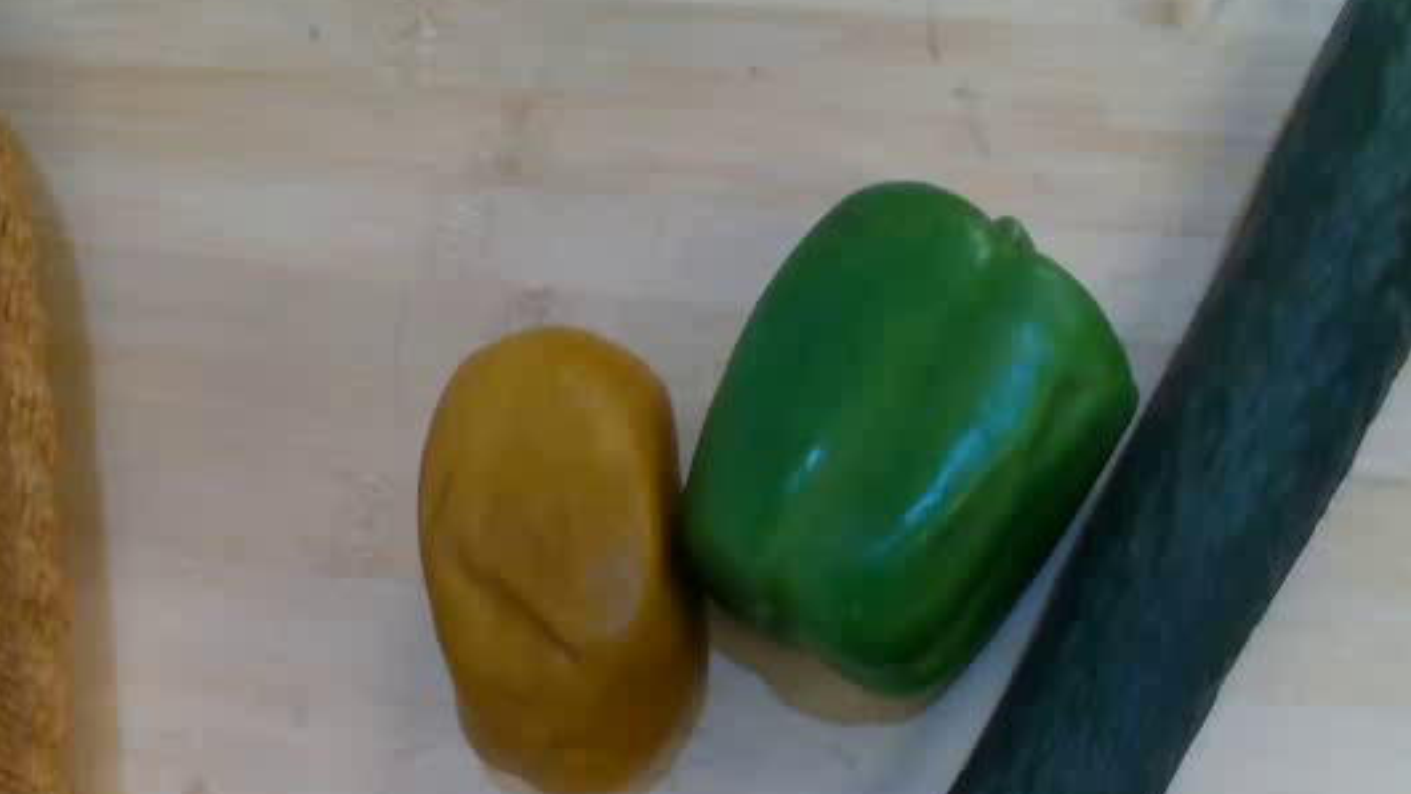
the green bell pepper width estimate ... 6.8 centimetres
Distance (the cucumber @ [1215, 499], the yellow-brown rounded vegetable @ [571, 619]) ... 11.5 centimetres
